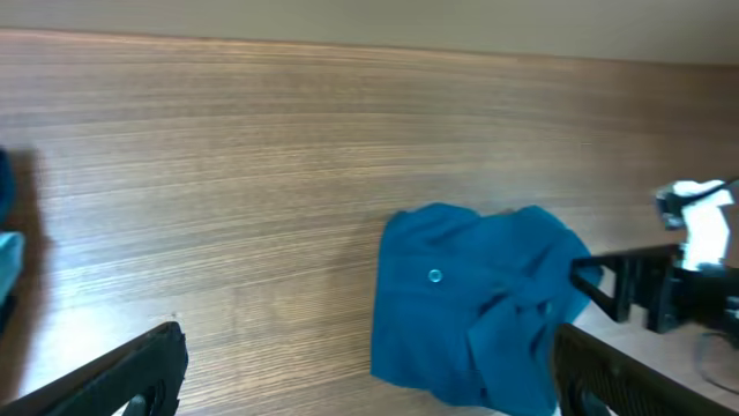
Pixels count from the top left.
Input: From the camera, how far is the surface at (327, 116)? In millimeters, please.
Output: 441 millimeters
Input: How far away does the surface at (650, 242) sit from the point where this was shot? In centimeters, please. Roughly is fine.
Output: 53 centimeters
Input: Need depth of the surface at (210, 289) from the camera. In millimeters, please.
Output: 358 millimeters
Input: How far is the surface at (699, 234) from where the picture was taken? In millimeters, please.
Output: 314 millimeters
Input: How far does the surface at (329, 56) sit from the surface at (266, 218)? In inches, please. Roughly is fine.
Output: 9 inches
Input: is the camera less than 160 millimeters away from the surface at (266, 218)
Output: no
